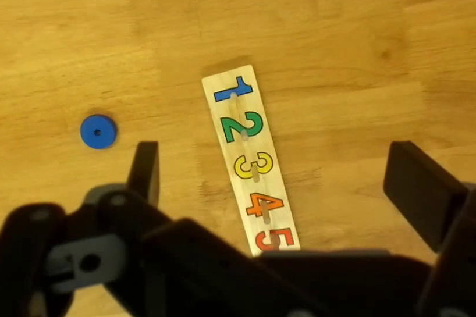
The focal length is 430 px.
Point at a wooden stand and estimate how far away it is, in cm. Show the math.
Location: (252, 149)
Opposite edges: (227, 170), (277, 155)
Span in the image = sqrt((277 - 227)**2 + (170 - 155)**2) = 52 px
Physical span ~ 5.4 cm
Distance = focal length * physical span / span in the image = 430 * 5.4 / 52 = 44.7 cm
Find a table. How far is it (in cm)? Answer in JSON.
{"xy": [1, 73], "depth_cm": 44.7}
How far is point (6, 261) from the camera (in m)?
0.089
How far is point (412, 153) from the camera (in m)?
0.146
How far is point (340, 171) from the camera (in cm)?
45.3
